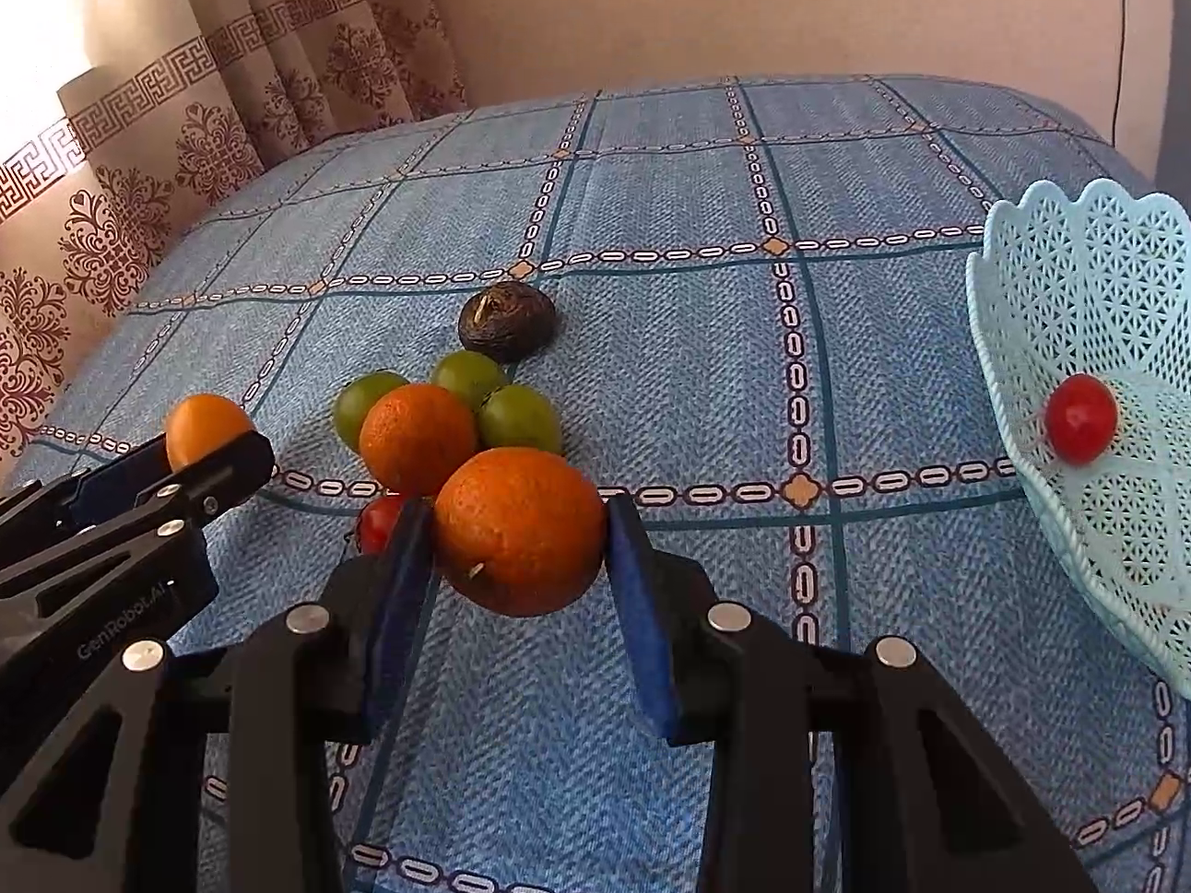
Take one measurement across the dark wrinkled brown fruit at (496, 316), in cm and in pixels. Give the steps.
Actual span ~ 3.9 cm
Edges: (465, 303), (550, 339)
Apparent span = sqrt((550 - 465)**2 + (339 - 303)**2) = 92 px
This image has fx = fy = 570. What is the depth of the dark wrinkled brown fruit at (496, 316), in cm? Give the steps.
Distance = focal length * actual span / apparent span = 570 * 3.9 / 92 = 24.2 cm
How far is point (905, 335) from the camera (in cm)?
18.6
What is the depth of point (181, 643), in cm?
17.0
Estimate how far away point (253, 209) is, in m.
0.46
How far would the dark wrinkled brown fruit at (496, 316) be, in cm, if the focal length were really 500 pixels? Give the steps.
Distance = focal length * actual span / apparent span = 500 * 3.9 / 92 = 21.2 cm
